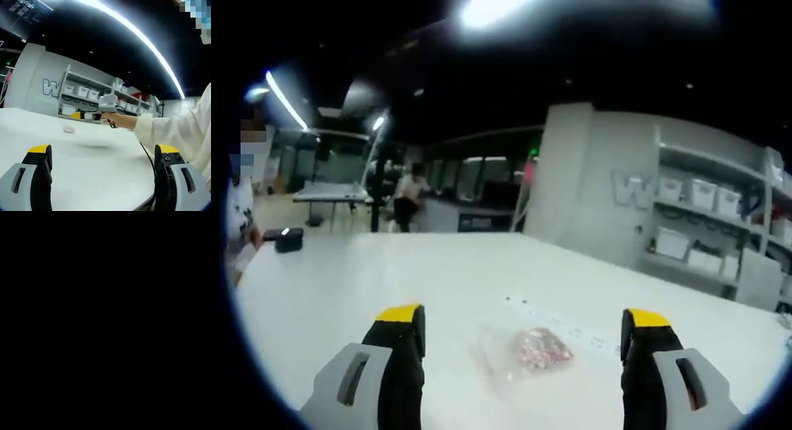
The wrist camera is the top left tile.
(1) Find the distance between the spot at (127, 37) and the camera.
[A] 7.68 metres [B] 1.99 metres [C] 3.12 metres [D] 4.90 metres
Solution: [B] 1.99 metres
(2) In this picture, how far from the camera is the spot at (116, 45)?
[A] 3.83 metres [B] 2.33 metres [C] 6.31 metres
Solution: [B] 2.33 metres
(3) closer one? the spot at (79, 157) / the spot at (149, 121)
[A] the spot at (79, 157) [B] the spot at (149, 121)
Solution: [A] the spot at (79, 157)
